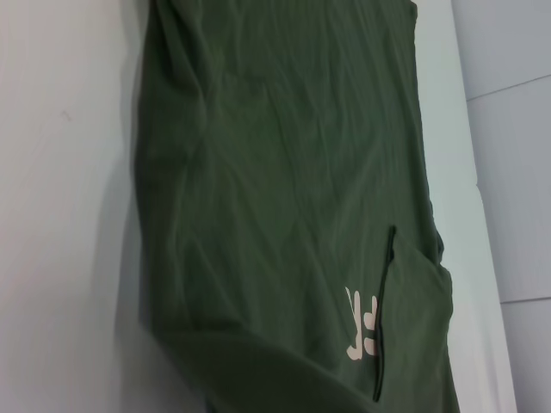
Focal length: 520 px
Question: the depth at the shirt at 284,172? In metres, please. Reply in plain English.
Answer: The shirt at 284,172 appears at a camera distance of 0.334 m.

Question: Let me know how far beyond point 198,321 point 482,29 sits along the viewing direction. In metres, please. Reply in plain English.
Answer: Along the viewing axis, point 482,29 lies beyond point 198,321 by 0.788 m.

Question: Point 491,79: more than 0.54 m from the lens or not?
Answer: yes

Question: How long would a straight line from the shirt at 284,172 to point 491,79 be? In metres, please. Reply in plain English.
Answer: The estimated distance from point 491,79 to the shirt at 284,172 is 0.790 m.

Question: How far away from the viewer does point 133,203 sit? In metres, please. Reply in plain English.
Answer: The distance from the camera to point 133,203 is 0.226 m.

